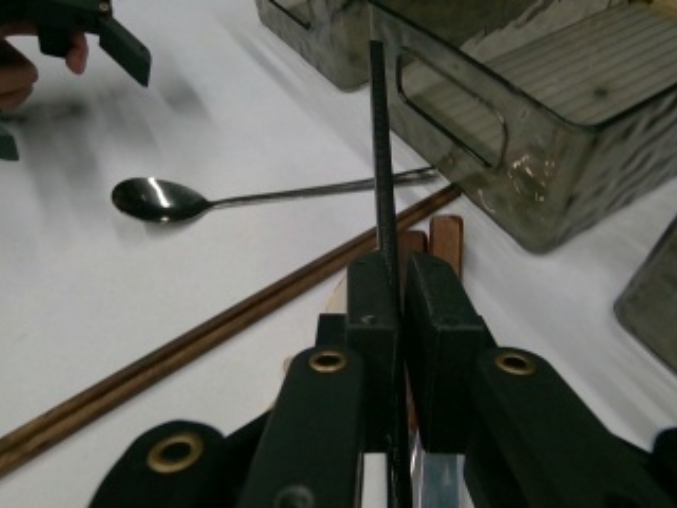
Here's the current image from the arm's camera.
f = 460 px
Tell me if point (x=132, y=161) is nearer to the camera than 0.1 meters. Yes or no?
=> No.
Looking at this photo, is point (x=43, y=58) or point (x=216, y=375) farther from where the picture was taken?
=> Between point (x=43, y=58) and point (x=216, y=375), the one lying at greater depth is point (x=43, y=58).
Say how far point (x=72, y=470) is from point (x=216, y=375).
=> The straight-line distance between point (x=72, y=470) and point (x=216, y=375) is 0.065 meters.
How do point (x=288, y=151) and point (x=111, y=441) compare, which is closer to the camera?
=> In the depth comparison of point (x=288, y=151) and point (x=111, y=441), the closer one is point (x=111, y=441).
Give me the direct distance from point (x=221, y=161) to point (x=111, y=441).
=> The vector from point (x=221, y=161) to point (x=111, y=441) has a length of 0.173 meters.
